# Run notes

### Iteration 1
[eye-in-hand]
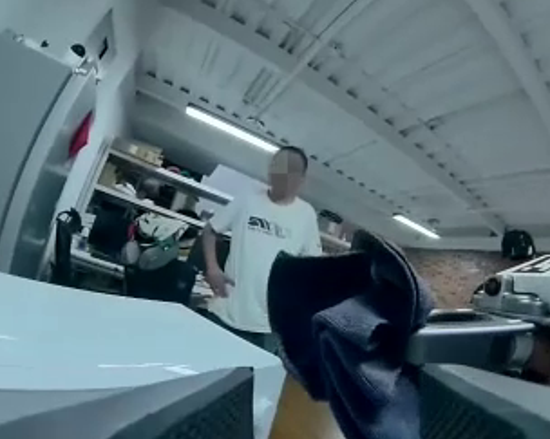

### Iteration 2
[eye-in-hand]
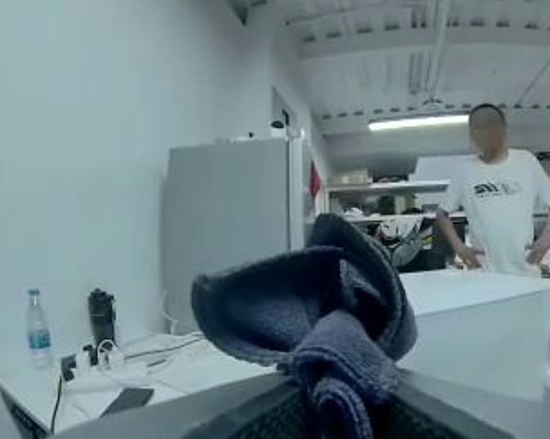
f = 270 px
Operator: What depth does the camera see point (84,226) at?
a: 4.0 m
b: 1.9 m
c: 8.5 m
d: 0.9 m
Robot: d
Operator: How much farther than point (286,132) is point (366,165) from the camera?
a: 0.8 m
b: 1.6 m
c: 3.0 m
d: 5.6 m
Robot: c
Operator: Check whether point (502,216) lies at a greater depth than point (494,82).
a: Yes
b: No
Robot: b
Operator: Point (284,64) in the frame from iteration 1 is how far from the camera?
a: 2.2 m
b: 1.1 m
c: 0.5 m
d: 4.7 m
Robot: a
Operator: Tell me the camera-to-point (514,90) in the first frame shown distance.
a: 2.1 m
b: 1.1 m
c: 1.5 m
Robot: c
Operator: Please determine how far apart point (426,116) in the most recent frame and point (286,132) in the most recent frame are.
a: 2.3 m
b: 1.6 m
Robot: a
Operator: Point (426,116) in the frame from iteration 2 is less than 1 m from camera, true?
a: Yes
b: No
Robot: b
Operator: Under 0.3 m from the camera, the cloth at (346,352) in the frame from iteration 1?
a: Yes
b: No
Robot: a
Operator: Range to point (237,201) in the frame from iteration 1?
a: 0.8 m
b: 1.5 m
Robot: b
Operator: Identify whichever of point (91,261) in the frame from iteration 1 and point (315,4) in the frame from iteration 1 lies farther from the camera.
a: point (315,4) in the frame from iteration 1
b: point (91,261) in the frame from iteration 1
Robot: b
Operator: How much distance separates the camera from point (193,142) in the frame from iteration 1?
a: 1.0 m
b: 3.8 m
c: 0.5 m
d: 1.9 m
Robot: b
